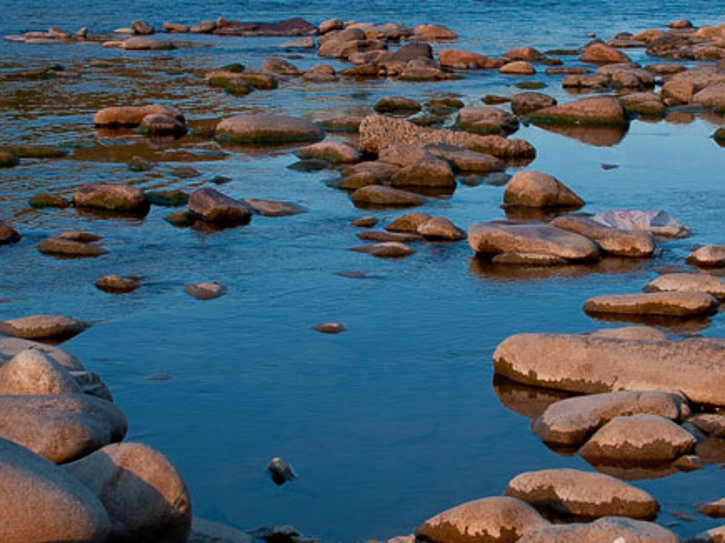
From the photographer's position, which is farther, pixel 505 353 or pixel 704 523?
pixel 505 353

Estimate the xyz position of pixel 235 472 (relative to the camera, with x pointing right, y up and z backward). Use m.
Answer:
(-0.55, -0.89, -5.80)

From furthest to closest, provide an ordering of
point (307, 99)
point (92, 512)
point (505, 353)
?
point (307, 99) → point (505, 353) → point (92, 512)

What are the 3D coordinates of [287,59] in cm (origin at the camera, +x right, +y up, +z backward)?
(-129, 370, -2212)

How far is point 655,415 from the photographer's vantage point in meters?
5.97

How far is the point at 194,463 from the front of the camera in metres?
5.91

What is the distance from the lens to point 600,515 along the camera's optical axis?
17.2 ft

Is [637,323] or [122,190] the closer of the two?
[637,323]

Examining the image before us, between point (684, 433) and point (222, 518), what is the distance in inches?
84.3

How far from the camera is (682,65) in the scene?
70.3 feet

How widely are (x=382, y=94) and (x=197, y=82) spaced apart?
2850 millimetres

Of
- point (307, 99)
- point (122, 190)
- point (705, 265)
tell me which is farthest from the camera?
point (307, 99)

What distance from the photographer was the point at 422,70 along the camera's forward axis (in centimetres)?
2051

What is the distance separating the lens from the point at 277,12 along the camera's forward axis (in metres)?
30.7

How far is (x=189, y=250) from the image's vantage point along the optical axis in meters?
9.63

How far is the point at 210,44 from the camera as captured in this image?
24396 millimetres

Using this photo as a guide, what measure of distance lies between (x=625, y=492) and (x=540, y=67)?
16.5m

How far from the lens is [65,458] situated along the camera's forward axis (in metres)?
5.19

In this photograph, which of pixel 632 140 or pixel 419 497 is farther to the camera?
pixel 632 140

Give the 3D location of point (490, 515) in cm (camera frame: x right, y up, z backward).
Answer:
(51, -96, -507)

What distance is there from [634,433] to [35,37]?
776 inches

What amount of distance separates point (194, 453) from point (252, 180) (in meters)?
6.37

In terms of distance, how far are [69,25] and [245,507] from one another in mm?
22150
